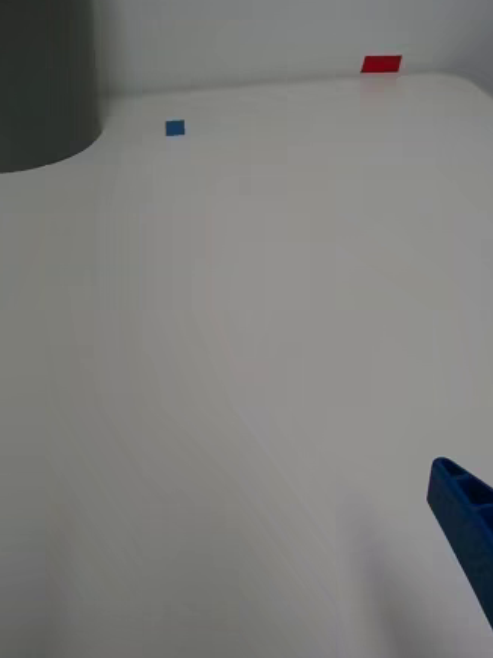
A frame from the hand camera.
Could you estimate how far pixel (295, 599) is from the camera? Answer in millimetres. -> 212 mm.
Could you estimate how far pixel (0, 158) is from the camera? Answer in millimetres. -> 463 mm.
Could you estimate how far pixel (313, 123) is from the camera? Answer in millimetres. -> 543 mm.
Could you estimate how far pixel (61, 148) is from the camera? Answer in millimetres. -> 482 mm.
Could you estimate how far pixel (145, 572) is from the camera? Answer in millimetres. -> 219 mm.
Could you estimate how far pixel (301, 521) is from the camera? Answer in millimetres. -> 235 mm.
